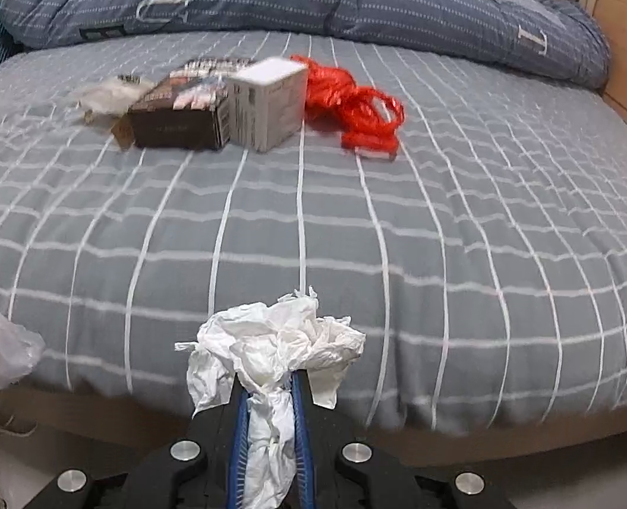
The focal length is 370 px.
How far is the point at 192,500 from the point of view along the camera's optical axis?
5.6 cm

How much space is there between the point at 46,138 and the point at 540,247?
0.504 meters

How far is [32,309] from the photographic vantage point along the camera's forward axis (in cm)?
18.2

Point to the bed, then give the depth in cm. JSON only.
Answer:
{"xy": [265, 238], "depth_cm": 21.8}

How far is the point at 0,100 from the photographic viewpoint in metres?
0.462

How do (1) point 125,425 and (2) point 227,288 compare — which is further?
(1) point 125,425

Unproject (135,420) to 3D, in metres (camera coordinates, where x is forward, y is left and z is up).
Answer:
(0.271, 0.156, -0.145)

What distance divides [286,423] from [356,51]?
0.792m

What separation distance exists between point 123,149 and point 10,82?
2.098 feet

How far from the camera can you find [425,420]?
20.4 centimetres

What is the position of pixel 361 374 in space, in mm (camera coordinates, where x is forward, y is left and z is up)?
(194, -27, -65)

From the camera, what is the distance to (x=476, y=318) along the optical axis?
0.212m

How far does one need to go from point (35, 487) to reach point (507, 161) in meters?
0.938

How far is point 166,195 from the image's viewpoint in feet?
0.820

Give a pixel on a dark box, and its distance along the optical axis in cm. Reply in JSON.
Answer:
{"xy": [182, 110], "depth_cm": 28.2}

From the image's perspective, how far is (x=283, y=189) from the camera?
262 mm

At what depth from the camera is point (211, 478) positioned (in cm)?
6.2

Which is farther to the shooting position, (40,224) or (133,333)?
(40,224)

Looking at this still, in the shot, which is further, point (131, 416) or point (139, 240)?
point (131, 416)

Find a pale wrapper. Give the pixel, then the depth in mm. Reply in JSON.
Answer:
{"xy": [108, 98], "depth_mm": 317}

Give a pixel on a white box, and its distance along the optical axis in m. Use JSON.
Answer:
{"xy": [271, 101], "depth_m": 0.286}

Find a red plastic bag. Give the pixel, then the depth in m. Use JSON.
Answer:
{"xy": [349, 107], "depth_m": 0.342}
